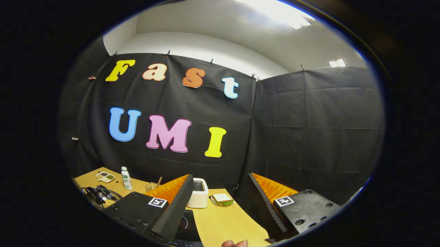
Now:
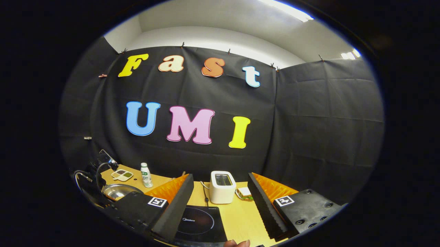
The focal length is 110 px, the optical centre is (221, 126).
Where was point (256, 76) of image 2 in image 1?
[235, 87]
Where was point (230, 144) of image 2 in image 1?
[206, 153]
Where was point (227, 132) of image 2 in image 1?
[203, 141]
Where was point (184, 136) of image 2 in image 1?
[162, 144]
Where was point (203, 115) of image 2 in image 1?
[180, 124]
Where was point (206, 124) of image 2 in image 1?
[183, 133]
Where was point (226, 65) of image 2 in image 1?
[206, 76]
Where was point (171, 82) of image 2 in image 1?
[153, 90]
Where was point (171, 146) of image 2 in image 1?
[149, 153]
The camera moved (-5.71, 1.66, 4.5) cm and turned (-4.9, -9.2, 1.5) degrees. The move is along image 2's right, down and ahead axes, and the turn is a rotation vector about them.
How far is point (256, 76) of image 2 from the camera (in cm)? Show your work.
In image 1: (235, 87)
Lens distortion: too large to triangulate
Estimated depth ≈ 107.8 cm
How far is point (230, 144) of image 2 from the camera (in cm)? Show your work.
In image 1: (206, 153)
Lens distortion: too large to triangulate
Estimated depth ≈ 95.8 cm
